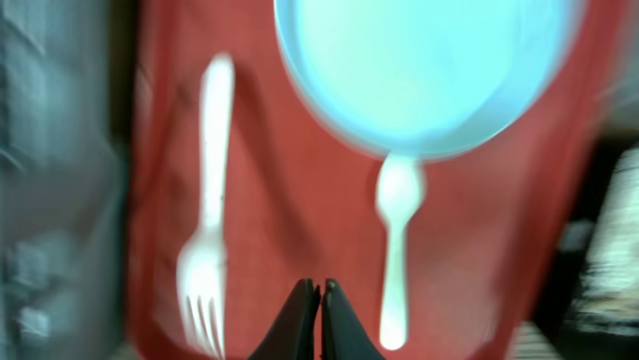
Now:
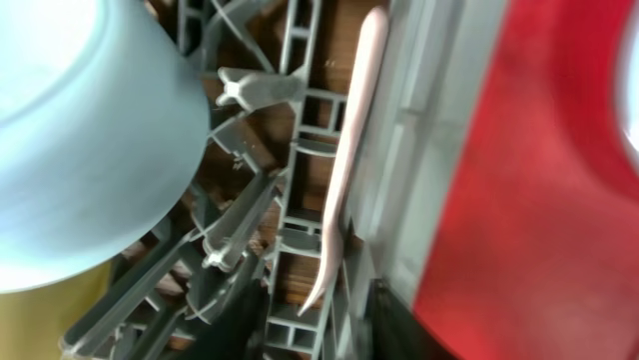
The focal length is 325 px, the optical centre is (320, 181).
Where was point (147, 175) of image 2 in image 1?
out of view
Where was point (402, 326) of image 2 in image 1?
on the gripper
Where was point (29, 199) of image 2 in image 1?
out of view
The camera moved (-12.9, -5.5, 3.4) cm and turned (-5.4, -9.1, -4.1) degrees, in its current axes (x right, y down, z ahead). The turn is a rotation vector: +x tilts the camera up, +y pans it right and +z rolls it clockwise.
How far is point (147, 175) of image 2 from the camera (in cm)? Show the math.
In image 1: out of view, so can't triangulate
Depth ≈ 10.0 cm
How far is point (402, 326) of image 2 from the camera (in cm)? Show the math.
In image 1: it moves with the camera, so can't triangulate
Depth ≈ 6.5 cm
